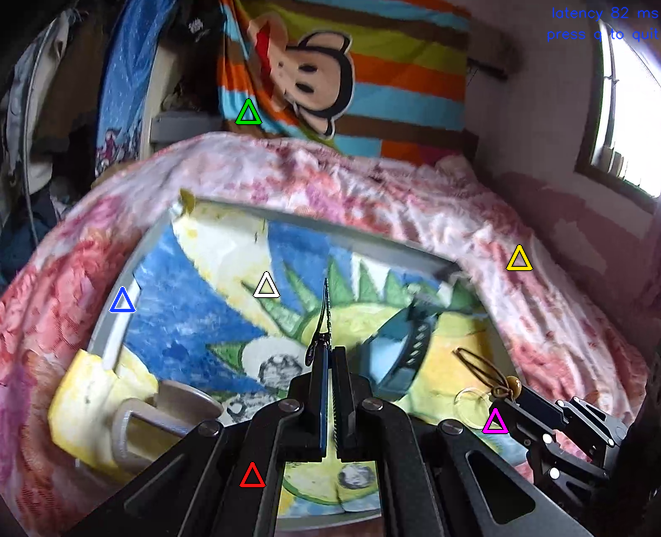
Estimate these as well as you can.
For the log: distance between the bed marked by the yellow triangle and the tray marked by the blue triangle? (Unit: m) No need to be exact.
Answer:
1.03 m.
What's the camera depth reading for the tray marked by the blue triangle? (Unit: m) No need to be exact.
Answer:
0.13 m.
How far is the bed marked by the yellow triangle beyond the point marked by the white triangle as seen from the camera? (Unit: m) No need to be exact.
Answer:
0.52 m.
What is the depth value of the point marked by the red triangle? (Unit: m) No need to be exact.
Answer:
0.05 m.
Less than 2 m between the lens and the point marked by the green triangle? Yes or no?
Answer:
Yes.
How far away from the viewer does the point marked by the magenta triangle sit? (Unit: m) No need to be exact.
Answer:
0.12 m.
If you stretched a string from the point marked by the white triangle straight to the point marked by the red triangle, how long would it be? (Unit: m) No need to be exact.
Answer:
0.18 m.
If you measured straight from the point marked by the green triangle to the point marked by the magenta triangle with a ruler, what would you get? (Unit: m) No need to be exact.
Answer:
1.21 m.
